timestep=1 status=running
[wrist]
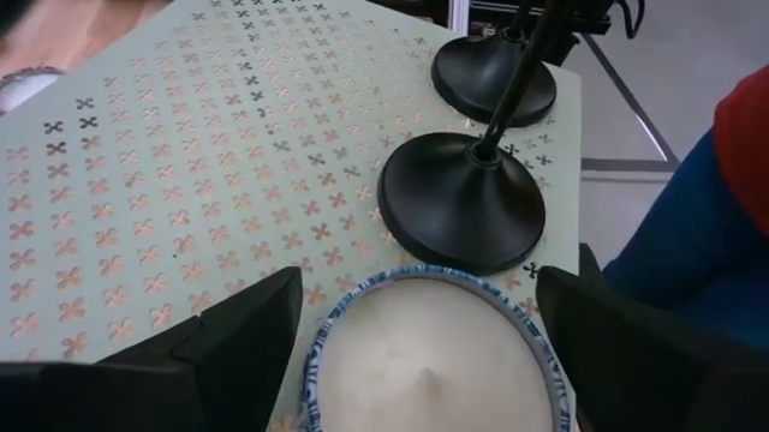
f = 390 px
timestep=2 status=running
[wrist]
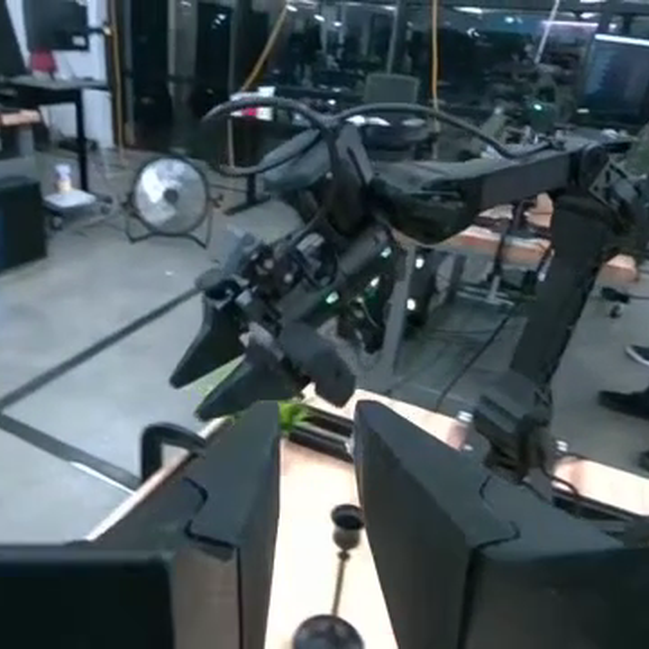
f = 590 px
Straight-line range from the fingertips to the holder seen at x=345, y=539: four hundred thirty-nine millimetres.
